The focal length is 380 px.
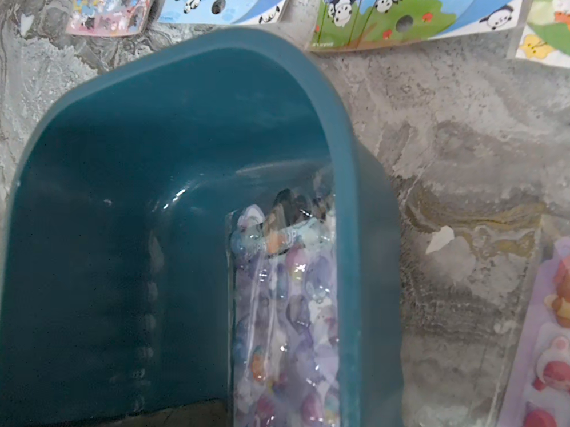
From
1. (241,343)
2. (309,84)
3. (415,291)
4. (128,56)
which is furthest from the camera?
(128,56)

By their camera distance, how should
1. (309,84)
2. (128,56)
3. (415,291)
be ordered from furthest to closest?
(128,56) → (415,291) → (309,84)

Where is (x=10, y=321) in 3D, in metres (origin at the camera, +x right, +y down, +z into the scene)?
(-0.105, 0.041, 0.172)

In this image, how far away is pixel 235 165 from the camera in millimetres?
196

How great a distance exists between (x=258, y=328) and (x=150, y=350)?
6.3cm

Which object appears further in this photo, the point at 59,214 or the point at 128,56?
the point at 128,56

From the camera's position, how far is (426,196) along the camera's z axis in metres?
0.15

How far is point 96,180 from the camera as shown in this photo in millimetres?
196

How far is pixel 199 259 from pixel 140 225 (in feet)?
0.11

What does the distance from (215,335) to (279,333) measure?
3.8 centimetres

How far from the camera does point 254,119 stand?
0.16 m

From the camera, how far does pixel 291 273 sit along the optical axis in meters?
0.17

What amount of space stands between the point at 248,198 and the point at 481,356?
12.3 centimetres

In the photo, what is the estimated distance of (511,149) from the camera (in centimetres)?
13.4

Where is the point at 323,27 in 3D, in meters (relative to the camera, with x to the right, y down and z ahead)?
(0.020, -0.085, 0.196)

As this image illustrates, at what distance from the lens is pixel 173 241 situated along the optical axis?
0.21 meters

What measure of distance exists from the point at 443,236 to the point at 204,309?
119 millimetres

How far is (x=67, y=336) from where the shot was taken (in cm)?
18.4

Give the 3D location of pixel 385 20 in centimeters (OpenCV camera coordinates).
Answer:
(4.6, -8.1, 17.5)

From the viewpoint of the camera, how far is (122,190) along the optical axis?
8.00 inches

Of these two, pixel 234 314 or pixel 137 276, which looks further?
pixel 137 276

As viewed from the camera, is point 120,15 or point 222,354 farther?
point 120,15
